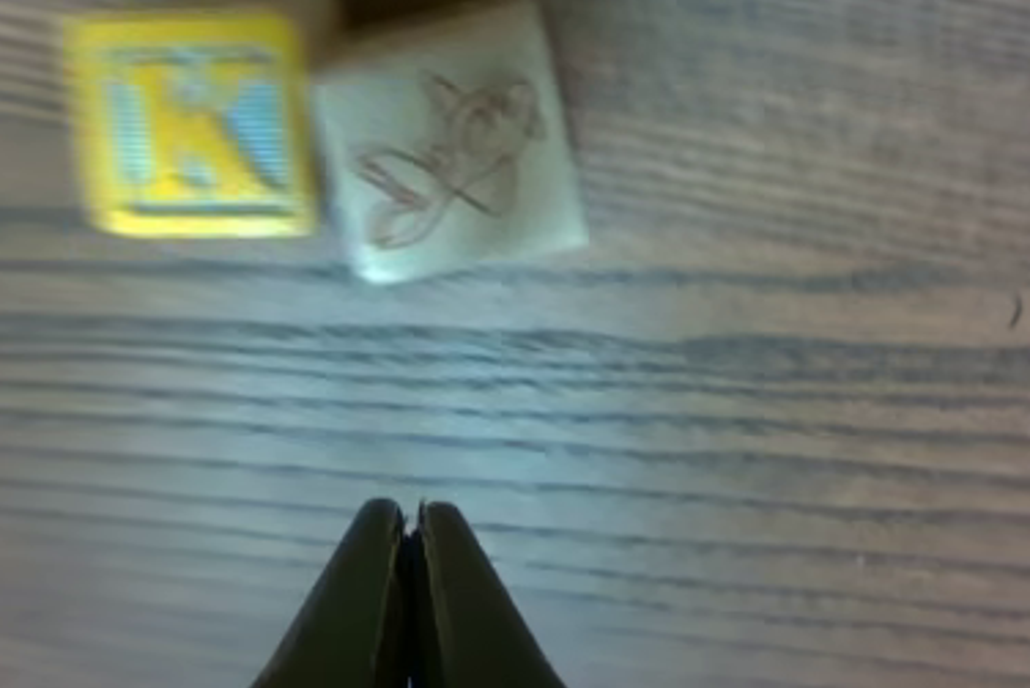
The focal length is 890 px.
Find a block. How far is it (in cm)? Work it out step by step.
Pixel: (442, 121)
Endpoints: (421, 27), (469, 263)
Size in the image = √((469 - 421)² + (263 - 27)²) = 241 px
True size ≈ 3.1 cm
Distance = focal length × true size / size in the image = 890 × 3.1 / 241 = 11.4 cm
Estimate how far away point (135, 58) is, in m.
0.11
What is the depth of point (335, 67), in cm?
11.2
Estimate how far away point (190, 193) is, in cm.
11.9
